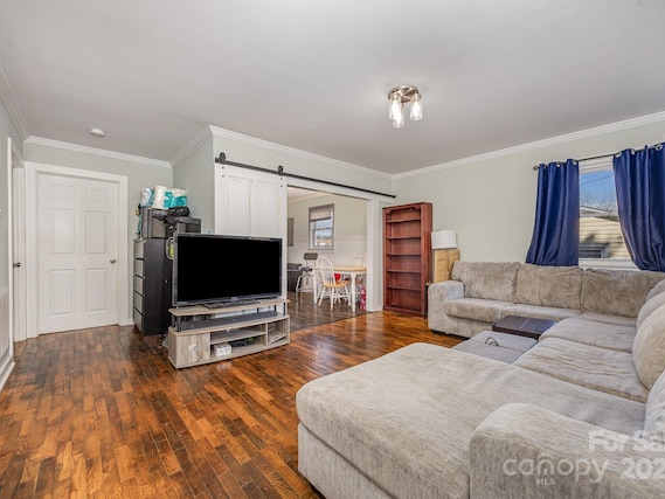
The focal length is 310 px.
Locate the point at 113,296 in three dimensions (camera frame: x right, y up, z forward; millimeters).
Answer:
(-3026, -649, 4308)

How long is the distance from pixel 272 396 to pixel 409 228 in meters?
3.80

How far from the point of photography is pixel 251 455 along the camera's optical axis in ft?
5.35

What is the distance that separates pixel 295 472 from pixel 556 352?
1.67 meters

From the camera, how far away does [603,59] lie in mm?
2188

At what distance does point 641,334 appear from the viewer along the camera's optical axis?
5.54 feet

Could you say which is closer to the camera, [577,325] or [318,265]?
[577,325]

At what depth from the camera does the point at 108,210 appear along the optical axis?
14.0 feet

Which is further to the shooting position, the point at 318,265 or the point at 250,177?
the point at 318,265

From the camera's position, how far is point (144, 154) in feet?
14.2

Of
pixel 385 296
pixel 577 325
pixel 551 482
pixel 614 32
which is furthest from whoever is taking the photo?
pixel 385 296

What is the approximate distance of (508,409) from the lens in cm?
90

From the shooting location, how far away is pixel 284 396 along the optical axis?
7.43 feet

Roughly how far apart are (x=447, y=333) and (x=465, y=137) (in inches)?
95.9

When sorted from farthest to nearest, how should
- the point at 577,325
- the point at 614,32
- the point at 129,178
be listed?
the point at 129,178 > the point at 577,325 > the point at 614,32

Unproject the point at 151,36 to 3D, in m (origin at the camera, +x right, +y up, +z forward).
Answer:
(-1.15, 1.36, 1.98)

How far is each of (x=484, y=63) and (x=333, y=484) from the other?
2.75 metres

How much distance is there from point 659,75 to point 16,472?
4870 mm

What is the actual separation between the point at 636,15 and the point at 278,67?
224 cm

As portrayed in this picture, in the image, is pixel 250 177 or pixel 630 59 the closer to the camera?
pixel 630 59

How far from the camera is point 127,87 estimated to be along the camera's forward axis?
2.57 m

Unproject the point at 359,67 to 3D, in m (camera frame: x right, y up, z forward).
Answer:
(0.20, 1.35, 2.29)

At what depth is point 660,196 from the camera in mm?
3056
